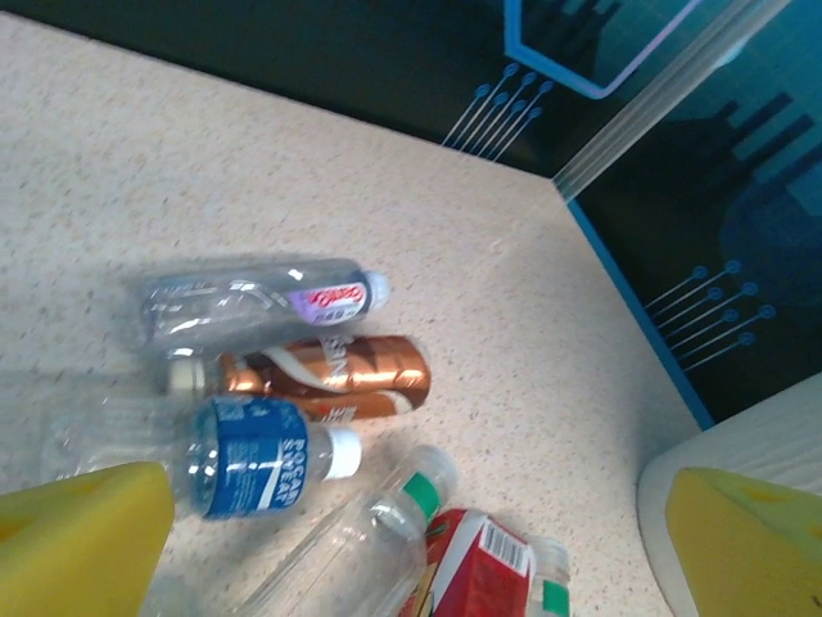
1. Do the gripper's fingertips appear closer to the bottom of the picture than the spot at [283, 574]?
No
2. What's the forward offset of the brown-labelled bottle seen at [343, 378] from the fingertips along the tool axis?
18.8cm
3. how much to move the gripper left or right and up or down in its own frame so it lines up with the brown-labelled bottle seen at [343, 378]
Left by 4.6cm; down by 10.7cm
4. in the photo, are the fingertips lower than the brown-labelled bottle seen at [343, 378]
Yes
